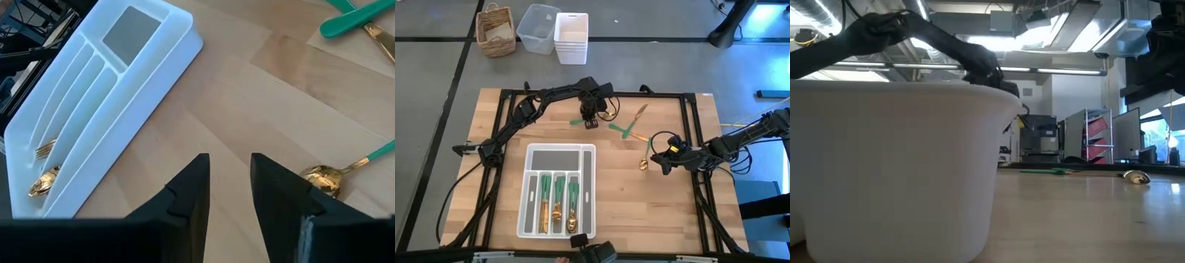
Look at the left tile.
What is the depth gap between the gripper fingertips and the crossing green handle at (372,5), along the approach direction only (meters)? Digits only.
0.172
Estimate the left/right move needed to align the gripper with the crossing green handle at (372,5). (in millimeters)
right: 146
